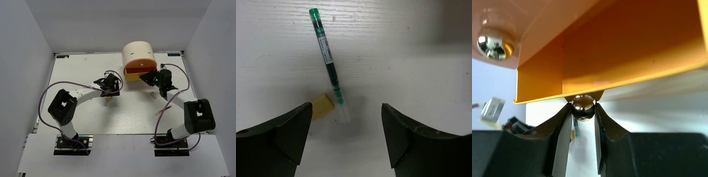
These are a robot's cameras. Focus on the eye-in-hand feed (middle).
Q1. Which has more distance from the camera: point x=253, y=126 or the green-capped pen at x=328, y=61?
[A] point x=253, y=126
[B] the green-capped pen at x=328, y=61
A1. B

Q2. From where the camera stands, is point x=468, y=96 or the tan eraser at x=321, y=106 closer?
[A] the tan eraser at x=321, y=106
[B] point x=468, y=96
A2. A

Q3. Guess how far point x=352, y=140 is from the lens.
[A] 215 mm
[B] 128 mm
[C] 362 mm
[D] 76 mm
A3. A

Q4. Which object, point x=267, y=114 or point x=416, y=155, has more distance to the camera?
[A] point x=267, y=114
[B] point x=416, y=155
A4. A

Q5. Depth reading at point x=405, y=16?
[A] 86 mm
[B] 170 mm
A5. B

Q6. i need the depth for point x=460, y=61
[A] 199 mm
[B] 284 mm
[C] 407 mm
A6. A

